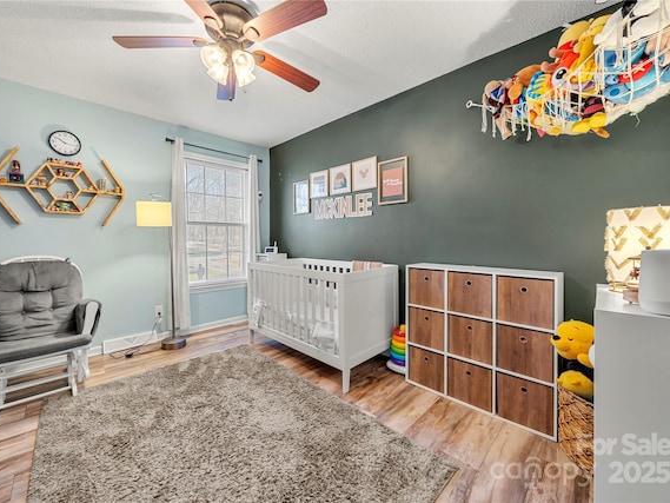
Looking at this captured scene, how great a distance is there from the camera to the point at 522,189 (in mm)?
2014

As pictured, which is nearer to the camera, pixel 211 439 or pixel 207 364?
pixel 211 439

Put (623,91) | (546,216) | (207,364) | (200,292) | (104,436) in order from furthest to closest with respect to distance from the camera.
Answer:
(200,292) → (207,364) → (546,216) → (104,436) → (623,91)

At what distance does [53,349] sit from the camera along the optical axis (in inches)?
71.3

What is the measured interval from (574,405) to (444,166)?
5.71 ft

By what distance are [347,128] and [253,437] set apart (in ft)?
9.37

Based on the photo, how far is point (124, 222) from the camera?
9.24 ft

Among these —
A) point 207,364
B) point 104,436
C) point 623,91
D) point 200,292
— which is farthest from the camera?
point 200,292

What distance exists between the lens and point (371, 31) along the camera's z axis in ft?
5.91

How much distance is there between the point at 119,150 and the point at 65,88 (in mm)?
590

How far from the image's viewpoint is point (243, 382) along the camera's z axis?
2162mm

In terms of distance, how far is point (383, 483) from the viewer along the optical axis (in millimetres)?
1305

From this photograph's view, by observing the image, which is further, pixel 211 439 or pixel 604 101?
pixel 211 439

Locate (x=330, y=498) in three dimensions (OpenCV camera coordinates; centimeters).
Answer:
(-3, 106, 122)

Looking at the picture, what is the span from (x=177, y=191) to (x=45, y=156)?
3.49 feet

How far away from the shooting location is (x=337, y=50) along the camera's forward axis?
1970 millimetres

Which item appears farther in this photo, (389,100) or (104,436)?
(389,100)

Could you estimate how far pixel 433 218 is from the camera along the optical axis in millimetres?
2451

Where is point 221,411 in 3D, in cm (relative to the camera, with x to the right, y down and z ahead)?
(-74, 103, 179)

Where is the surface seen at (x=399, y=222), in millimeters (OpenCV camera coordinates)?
(589, -273, 2669)

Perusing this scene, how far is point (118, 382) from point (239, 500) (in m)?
1.59

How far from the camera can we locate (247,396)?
1975 millimetres

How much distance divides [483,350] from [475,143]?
4.92ft
